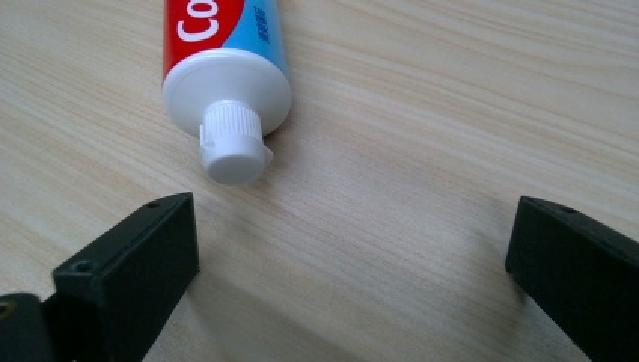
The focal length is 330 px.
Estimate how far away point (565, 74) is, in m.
0.13
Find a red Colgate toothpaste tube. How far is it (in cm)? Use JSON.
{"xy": [225, 88], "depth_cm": 8.9}
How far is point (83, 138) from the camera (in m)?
0.12
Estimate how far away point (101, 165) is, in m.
0.11
